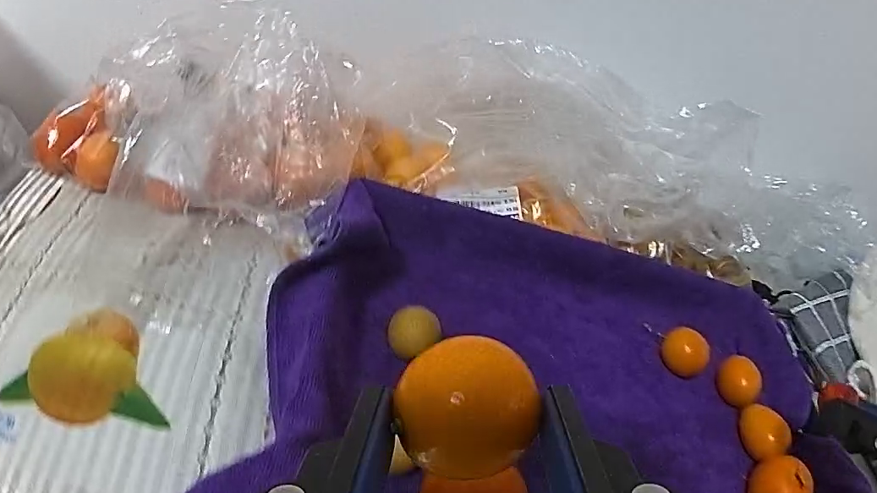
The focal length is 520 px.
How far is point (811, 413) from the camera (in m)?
0.298
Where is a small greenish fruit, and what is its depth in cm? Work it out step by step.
Pixel: (414, 331)
Edges: (389, 345), (434, 315)
Apparent span = √((434 − 389)² + (345 − 315)²) = 54 px
Physical span ≈ 2.6 cm
Distance from the camera = focal length × physical span ÷ apparent span = 520 × 2.6 ÷ 54 = 25.0 cm
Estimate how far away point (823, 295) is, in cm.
40.8
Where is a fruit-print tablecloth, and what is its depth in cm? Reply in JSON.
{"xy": [77, 381], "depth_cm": 18.0}
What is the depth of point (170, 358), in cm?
21.1
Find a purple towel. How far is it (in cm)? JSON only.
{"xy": [559, 305], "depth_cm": 33.6}
